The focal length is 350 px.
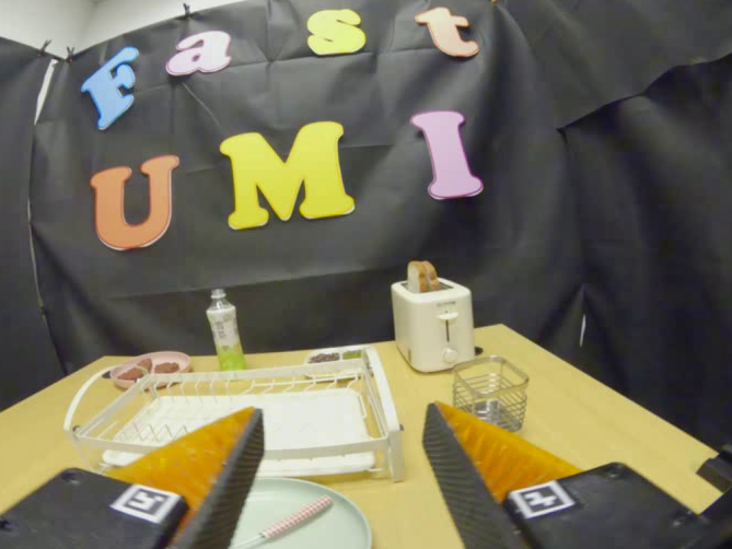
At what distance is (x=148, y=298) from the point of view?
2.853 ft

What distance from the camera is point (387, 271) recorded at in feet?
3.091

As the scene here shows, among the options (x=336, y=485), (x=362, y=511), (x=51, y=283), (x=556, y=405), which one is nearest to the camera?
(x=362, y=511)

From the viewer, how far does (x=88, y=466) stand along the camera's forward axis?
0.279 m

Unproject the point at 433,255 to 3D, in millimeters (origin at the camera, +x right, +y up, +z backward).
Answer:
(186, 60, -952)

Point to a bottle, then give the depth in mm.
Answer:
[225, 330], 667 mm

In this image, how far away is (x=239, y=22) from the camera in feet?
2.754

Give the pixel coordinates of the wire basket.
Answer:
[490, 390]

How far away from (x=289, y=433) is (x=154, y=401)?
279 mm

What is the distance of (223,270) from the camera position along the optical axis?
2.953 feet

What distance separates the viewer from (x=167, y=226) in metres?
0.870

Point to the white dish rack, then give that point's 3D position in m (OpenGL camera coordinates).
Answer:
[309, 419], at (-0.081, -0.245, -0.474)

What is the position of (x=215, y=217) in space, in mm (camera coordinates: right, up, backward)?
(-410, 181, -890)

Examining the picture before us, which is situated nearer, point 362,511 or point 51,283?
point 362,511

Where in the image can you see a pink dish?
[149, 369]

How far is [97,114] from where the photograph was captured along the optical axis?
79.9 cm

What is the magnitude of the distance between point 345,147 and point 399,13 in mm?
672

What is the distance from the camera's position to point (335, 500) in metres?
0.272

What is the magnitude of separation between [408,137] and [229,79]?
59.1 cm

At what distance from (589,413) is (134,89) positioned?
147.7 cm

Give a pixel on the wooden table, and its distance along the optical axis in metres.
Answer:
(597,419), 0.344 metres

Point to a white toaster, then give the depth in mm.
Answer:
(434,322), 610 mm

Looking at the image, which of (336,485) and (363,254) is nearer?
(336,485)
